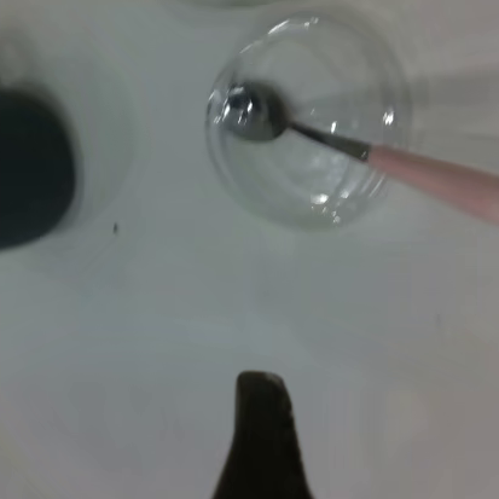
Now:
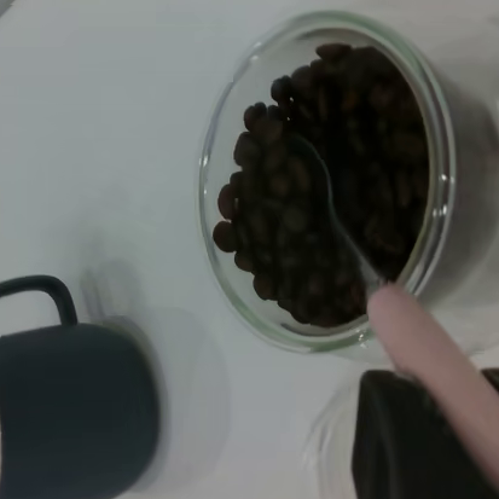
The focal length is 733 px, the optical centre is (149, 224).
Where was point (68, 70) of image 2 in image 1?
out of view
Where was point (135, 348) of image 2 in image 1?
[39, 104]
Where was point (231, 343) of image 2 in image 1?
[125, 66]
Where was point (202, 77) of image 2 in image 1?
out of view
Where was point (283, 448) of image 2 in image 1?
[182, 138]
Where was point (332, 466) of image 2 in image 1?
[223, 135]
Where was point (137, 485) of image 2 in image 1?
[61, 224]
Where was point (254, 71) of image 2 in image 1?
out of view
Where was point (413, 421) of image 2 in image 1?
on the gripper
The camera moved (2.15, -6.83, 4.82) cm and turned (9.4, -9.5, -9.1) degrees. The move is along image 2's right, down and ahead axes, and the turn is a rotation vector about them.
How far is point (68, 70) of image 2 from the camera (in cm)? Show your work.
Match in image 1: out of view, so can't triangulate
Depth ≈ 45.9 cm
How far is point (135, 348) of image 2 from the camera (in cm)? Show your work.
Match in image 1: (39, 104)
Lens distortion: small
Corrected for the turn = (39, 104) rotated by (-9.4, 9.5, 9.1) degrees = (172, 220)
Shift in y = 220 - 348 = -128 px
Pixels from centre = 220 - 224 = -4 px
Depth = (focal length * move down - pixels from centre * move ahead) / shift = (733 * (-6.83) - (-4) * 4.82) / (-128) = (-5006.39 - (-19.28)) / (-128) = -4987.11 / (-128) = 39.0 cm
